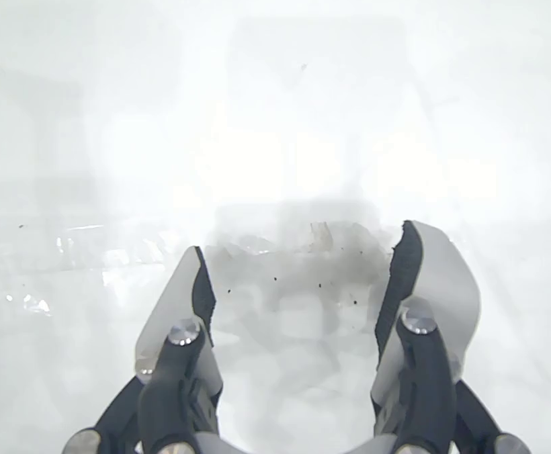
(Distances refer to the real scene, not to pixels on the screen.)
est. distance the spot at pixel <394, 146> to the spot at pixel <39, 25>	15.2 cm
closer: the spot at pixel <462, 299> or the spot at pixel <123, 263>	the spot at pixel <462, 299>
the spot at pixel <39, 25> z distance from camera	13.6 cm
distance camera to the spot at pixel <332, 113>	12.9 cm
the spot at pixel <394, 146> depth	12.8 cm
